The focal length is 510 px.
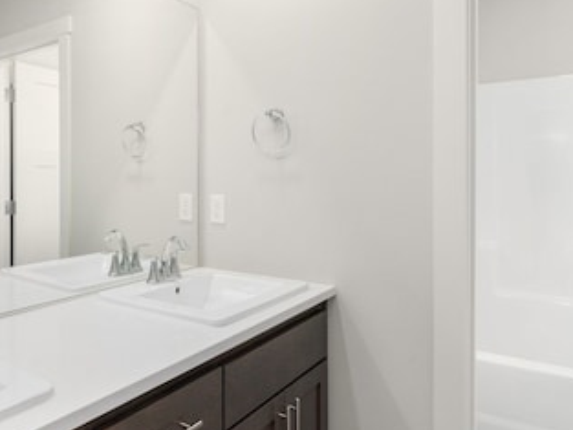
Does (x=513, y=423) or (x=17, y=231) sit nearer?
(x=17, y=231)

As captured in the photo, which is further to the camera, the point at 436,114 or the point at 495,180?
the point at 495,180

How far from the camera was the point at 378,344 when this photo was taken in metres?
1.77

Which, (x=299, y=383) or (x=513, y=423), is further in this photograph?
(x=513, y=423)

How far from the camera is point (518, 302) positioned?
328cm

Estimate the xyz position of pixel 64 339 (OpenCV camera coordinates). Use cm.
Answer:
(-53, 30, 117)

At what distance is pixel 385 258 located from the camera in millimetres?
1726

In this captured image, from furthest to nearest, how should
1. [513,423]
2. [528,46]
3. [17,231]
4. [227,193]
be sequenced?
1. [528,46]
2. [513,423]
3. [227,193]
4. [17,231]

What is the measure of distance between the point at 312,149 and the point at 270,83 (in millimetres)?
306

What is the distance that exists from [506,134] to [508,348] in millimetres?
1255

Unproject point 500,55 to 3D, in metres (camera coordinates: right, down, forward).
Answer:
(1.24, -0.96, 3.20)

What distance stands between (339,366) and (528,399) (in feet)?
4.02

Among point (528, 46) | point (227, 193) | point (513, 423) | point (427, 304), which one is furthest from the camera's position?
point (528, 46)

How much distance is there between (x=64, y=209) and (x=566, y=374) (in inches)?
90.1

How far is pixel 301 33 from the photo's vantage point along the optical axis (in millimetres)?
1805

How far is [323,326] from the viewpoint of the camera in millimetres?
1798

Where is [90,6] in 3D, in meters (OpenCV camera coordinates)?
(-0.65, -0.70, 1.56)

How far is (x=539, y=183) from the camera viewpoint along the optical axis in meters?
3.20

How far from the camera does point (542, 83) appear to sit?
3116mm

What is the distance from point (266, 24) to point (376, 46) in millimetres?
442

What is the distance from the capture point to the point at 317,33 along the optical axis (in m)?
1.77

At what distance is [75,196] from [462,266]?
1.22 metres

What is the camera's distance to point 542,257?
127 inches
